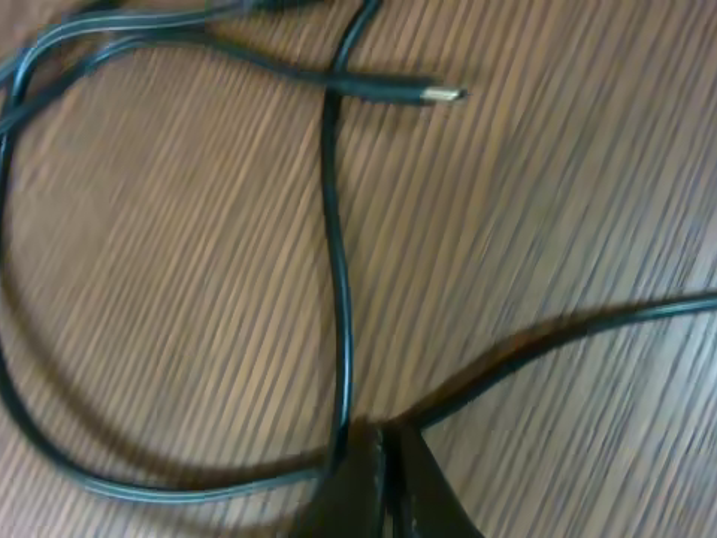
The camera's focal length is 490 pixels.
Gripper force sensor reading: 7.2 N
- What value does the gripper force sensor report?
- 7.2 N
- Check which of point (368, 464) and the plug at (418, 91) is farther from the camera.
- The plug at (418, 91).
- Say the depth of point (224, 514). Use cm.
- 10.4 centimeters.
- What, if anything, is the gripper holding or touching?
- The gripper appears to be touching a dark cable.
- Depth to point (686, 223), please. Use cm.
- 9.9 centimeters.
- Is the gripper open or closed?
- The gripper appears to be closed or nearly closed.
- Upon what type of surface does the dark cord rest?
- On a brown, wood-grained surface.
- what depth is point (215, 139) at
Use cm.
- 11.9 centimeters.
